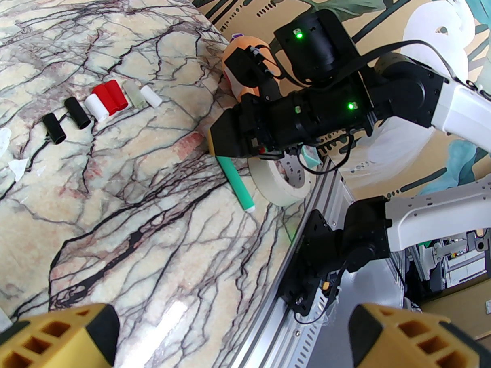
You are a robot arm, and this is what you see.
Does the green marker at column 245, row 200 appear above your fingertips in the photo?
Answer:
Yes.
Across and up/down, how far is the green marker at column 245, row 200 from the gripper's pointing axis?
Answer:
Move 2.8 centimeters right and 9.2 centimeters down.
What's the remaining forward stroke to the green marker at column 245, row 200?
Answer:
Still 25.0 centimeters.
